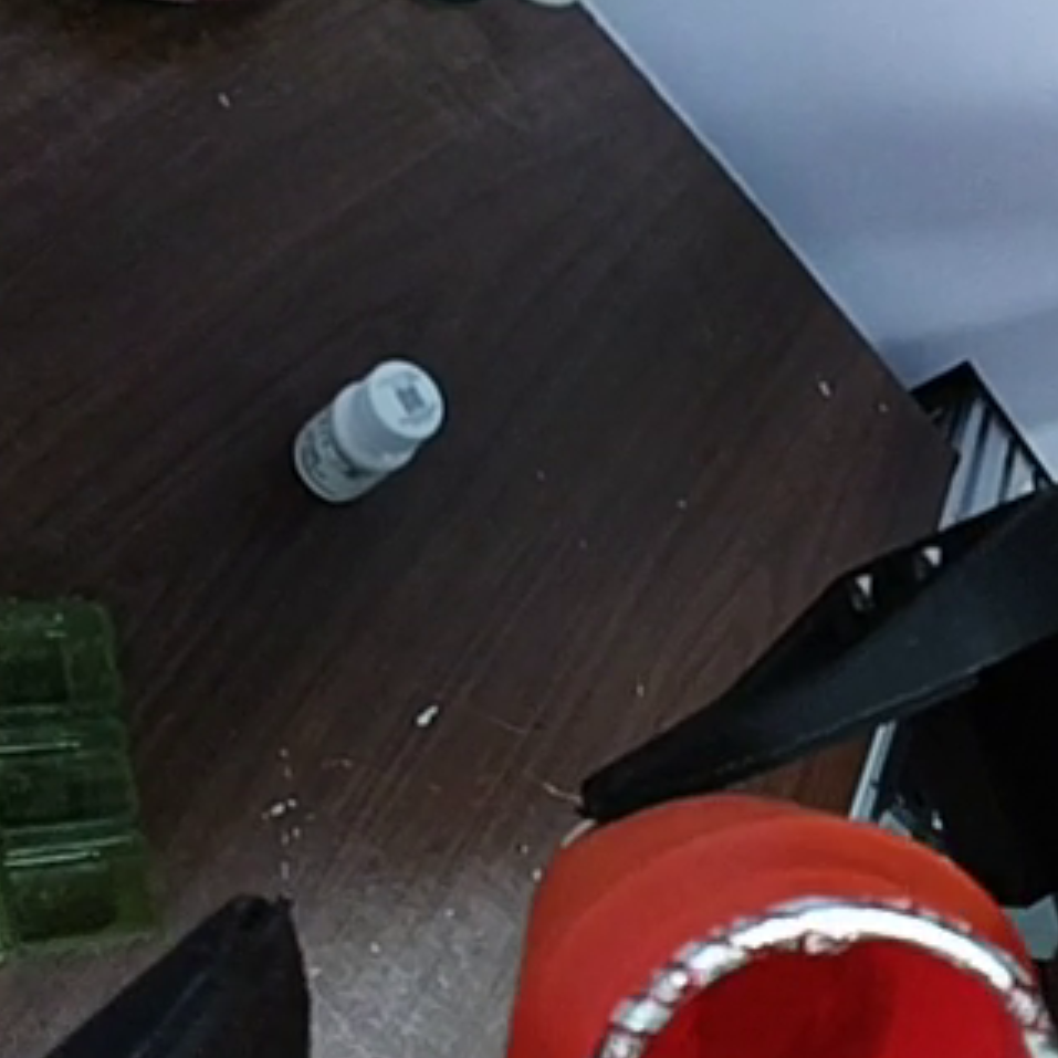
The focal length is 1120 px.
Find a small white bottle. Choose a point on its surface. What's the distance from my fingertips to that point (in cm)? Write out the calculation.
Where the fingertips would meet: at (681, 970), depth ≈ 9.3 cm
Small white bottle: at (386, 416), depth ≈ 31.8 cm
Forward = object depth - fingertip depth = 31.8 - 9.3 = 22.5 cm
Right of the fingertips ≈ -8.4 cm
Down from the fingertips ≈ -4.6 cm
Distance = √(forward² + right² + down²) = √(22.5² + (-8.4)² + (-4.6)²) = 24.5 cm
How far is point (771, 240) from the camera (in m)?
0.61
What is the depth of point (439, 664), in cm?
35.1
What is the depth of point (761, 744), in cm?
14.4
